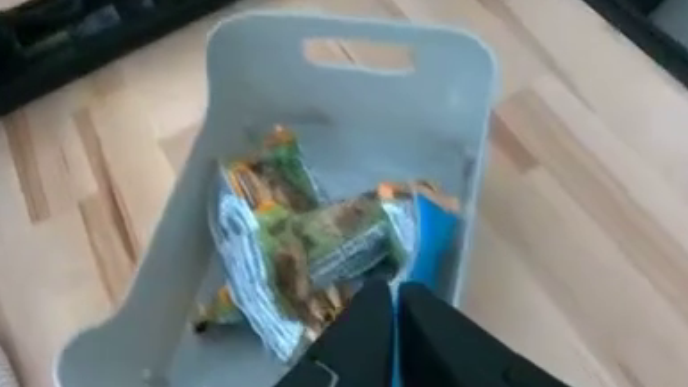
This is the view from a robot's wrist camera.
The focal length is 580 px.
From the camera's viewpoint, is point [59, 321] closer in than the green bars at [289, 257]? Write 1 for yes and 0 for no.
0

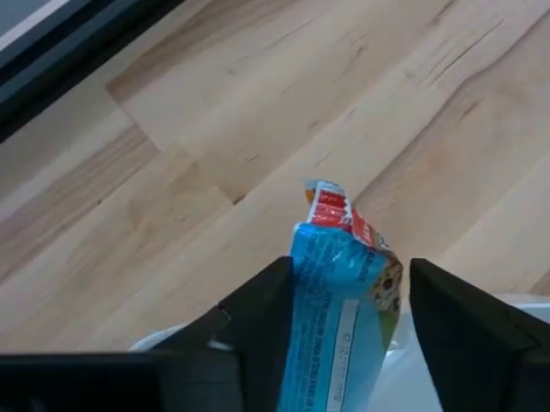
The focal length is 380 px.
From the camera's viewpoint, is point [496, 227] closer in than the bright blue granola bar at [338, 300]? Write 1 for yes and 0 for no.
0

